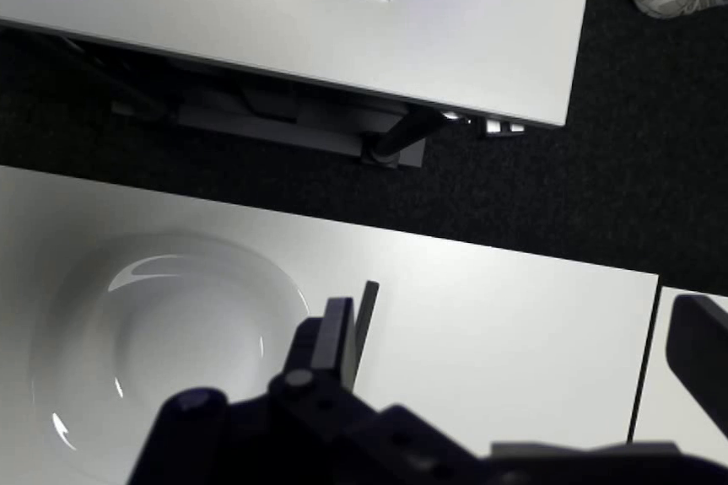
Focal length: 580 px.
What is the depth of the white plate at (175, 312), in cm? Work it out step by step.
Real size ≈ 23.4 cm
Edge pixels: (35, 416), (270, 262)
Size in the image = √((270 - 35)² + (416 - 262)²) = 281 px
Distance = focal length · real size / size in the image = 580 · 23.4 / 281 = 48.3 cm
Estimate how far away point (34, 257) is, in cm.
48.0
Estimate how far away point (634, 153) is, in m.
1.400
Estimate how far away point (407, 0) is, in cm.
50.7
